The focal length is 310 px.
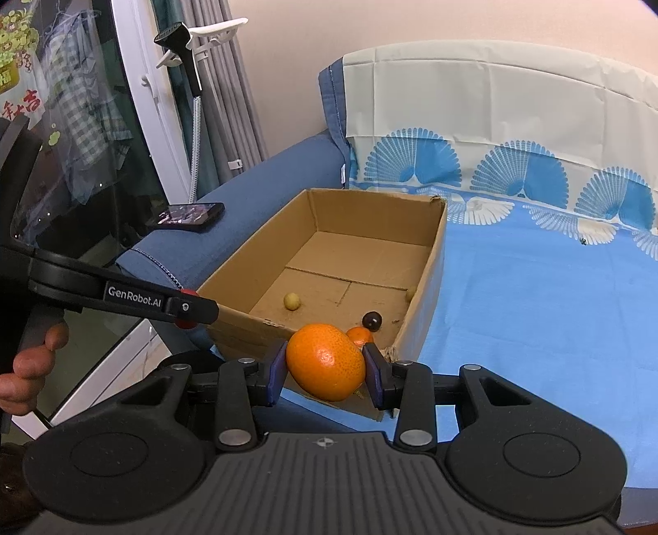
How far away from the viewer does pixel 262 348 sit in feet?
1.211

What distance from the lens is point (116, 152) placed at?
49.14 inches

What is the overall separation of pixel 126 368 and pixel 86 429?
1.289 metres

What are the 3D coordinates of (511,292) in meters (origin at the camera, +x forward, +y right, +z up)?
(0.460, 0.318, -0.028)

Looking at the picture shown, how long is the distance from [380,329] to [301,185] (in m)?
0.391

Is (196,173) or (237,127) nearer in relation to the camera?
(196,173)

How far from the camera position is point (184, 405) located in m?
0.074

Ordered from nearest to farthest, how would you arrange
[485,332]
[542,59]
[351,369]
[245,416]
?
[245,416]
[351,369]
[485,332]
[542,59]

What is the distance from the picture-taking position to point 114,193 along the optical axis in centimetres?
133.5

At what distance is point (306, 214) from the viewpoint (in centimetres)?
62.0

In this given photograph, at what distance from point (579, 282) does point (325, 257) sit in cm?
50.0

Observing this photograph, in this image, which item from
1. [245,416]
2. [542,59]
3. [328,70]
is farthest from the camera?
[328,70]

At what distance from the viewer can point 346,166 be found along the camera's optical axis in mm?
824

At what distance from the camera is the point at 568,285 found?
433 mm

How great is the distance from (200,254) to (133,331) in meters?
0.884

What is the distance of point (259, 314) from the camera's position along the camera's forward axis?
1.613 feet

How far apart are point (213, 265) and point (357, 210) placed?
0.288 meters

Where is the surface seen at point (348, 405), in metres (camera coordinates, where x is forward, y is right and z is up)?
(0.356, 0.028, -0.158)

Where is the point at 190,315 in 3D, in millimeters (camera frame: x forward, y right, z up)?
(171, -81, -23)

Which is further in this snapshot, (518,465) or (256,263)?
(256,263)

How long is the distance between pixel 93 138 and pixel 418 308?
5.246ft

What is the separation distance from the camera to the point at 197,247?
466 mm

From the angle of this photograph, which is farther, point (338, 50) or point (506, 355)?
point (338, 50)
